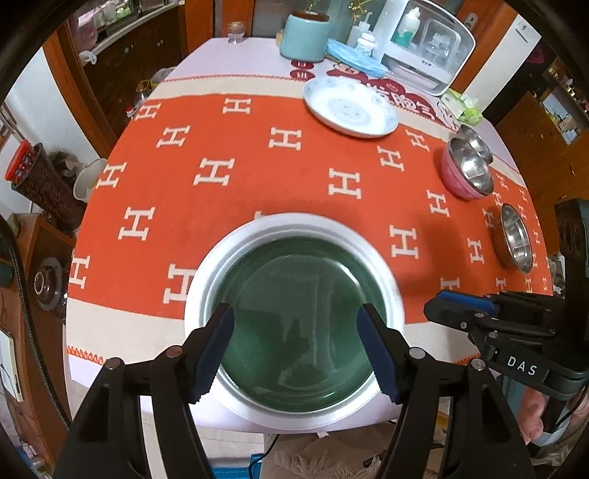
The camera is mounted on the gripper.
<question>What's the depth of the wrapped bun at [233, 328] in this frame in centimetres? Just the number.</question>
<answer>not found</answer>
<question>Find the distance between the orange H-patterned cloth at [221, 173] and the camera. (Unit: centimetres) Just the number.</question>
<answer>26.8</answer>
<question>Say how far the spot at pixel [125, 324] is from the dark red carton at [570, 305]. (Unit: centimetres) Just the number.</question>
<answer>not in this picture</answer>
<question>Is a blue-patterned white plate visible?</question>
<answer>yes</answer>
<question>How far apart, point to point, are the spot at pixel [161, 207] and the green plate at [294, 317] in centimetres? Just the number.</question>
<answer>20.3</answer>
